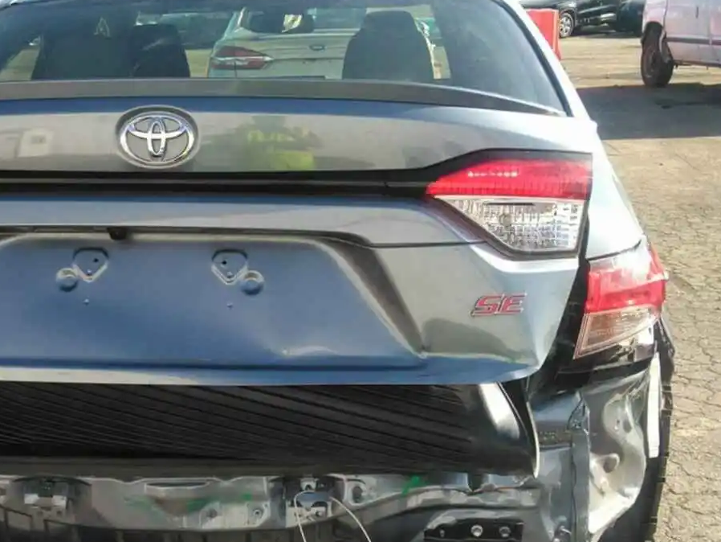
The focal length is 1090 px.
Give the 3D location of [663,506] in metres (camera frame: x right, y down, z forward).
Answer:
(1.03, 0.81, 3.88)

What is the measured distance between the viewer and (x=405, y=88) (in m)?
2.35

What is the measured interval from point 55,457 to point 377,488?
68cm

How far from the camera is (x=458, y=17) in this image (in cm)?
340

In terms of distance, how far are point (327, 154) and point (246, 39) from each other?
121 cm

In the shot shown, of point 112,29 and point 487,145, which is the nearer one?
point 487,145

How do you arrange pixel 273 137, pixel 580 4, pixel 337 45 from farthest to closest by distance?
pixel 580 4 → pixel 337 45 → pixel 273 137

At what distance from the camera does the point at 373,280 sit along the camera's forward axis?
223 cm

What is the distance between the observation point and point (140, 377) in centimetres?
221

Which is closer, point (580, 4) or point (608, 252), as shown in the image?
point (608, 252)

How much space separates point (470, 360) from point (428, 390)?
14 centimetres

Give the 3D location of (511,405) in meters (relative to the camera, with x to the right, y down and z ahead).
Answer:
(0.32, 0.29, 2.37)

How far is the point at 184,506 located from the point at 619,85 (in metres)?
16.2

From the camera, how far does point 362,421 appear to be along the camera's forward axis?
2.31 metres

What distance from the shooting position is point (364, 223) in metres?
2.21

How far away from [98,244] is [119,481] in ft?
1.63

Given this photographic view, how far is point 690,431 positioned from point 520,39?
1.99 m

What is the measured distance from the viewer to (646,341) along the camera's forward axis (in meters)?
2.57

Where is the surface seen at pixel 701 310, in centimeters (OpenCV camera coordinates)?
(180, 22, 614)

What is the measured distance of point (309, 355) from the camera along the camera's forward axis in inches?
87.6

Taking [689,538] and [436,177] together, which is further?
[689,538]

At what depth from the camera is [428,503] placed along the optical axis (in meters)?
2.29

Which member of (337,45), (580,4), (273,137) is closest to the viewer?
(273,137)
